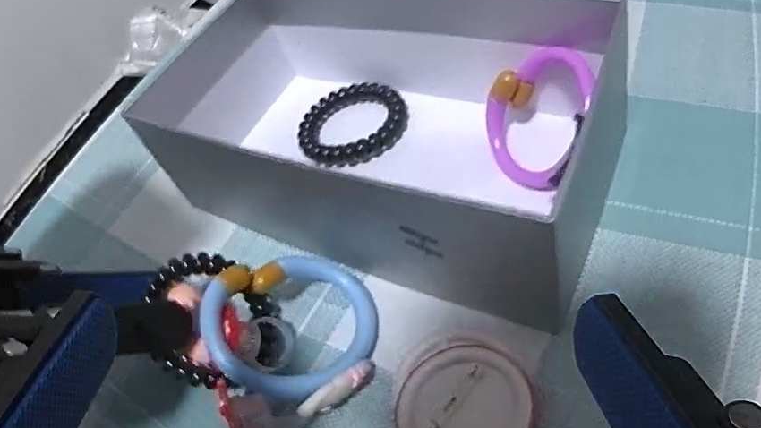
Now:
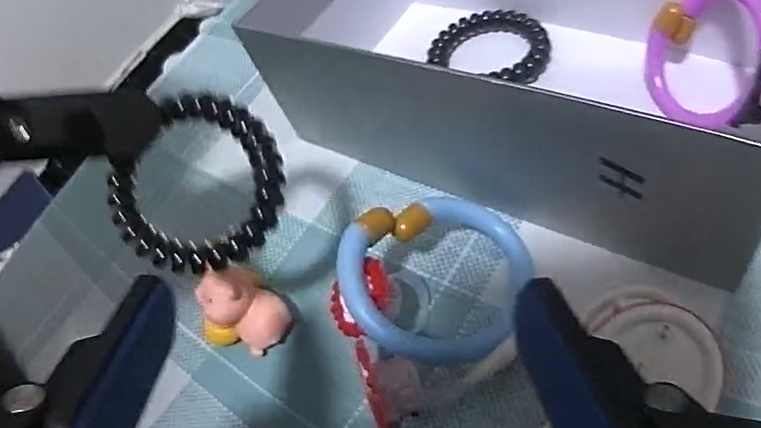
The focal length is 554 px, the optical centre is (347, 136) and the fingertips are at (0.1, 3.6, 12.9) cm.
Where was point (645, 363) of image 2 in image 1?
[457, 399]
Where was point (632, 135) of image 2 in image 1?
[414, 210]
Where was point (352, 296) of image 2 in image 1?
[210, 341]
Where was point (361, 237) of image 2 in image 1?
[221, 291]
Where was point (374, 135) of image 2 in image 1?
[243, 205]
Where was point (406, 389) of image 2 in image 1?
[258, 418]
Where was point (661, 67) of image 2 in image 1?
[503, 129]
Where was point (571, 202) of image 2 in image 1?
[400, 259]
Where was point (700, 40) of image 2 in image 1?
[545, 100]
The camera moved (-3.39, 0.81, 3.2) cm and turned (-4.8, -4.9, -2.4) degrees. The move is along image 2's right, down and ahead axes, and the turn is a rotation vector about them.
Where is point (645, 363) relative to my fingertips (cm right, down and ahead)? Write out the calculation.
In image 1: (457, 399)
Lens distortion: too large to triangulate
Estimated depth ~ 11.8 cm
Right of the camera ~ 7.6 cm
Down from the camera ~ 5.8 cm
Offset = (right, down, depth) - fingertips = (7.6, 5.8, 11.8) - (0.1, 3.6, 12.9) = (7.5, 2.2, -1.1) cm
Is that point where the fingertips would close? no
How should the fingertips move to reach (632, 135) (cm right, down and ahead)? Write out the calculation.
In image 1: (414, 210)
Lens distortion: too large to triangulate
Estimated depth ~ 11.3 cm
Right of the camera ~ 6.4 cm
Down from the camera ~ 0.0 cm
Offset = (right, down, depth) - fingertips = (6.4, 0.0, 11.3) - (0.1, 3.6, 12.9) = (6.3, -3.6, -1.6) cm
Is that point where the fingertips would close? no
